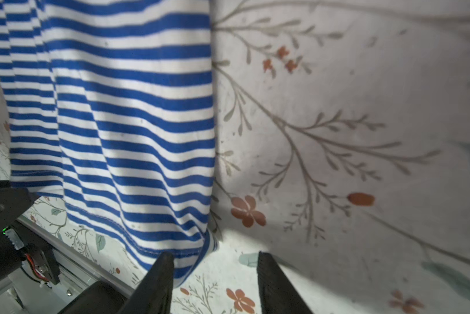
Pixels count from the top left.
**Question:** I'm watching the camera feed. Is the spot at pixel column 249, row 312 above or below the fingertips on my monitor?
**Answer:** Below

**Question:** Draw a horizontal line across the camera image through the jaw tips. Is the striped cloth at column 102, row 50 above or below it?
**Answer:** Above

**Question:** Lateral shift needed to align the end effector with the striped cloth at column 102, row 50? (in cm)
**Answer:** Left: 5.5 cm

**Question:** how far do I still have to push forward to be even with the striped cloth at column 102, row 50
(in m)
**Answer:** About 0.040 m

